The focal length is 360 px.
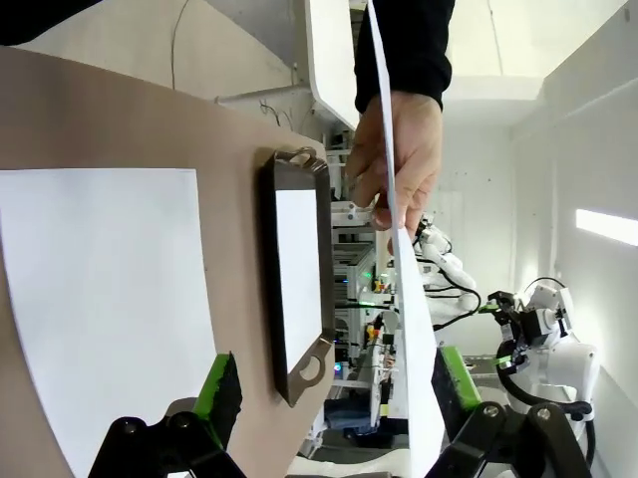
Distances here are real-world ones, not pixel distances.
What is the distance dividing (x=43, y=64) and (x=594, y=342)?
3637 millimetres

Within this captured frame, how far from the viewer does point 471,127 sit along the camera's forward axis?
4.609m

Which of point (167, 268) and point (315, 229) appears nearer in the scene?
point (167, 268)

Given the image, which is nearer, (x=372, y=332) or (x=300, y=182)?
(x=300, y=182)

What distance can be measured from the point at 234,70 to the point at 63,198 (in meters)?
2.197

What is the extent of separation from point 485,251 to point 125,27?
5.111 meters

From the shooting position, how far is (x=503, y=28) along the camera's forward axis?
10.713 feet

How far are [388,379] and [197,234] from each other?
2.363 meters

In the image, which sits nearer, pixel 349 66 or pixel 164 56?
pixel 349 66

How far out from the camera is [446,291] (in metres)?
2.403

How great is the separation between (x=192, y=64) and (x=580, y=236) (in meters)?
3.525

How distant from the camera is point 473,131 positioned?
15.194 feet

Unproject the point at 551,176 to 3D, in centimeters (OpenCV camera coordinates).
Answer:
(268.1, -72.9, 344.5)

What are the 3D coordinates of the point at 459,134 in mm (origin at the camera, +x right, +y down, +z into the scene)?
(2030, -1505, 4697)

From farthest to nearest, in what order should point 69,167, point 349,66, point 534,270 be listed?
1. point 534,270
2. point 349,66
3. point 69,167

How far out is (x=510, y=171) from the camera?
459.4cm

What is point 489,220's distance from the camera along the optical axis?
4.822 m

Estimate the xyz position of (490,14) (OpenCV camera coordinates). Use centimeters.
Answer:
(206.0, -267.0, 329.1)

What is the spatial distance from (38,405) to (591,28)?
15.809 ft

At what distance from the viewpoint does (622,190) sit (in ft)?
6.679

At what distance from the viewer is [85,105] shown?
0.205m

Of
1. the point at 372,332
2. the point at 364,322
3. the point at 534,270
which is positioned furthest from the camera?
the point at 534,270

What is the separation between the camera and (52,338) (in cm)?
17.9
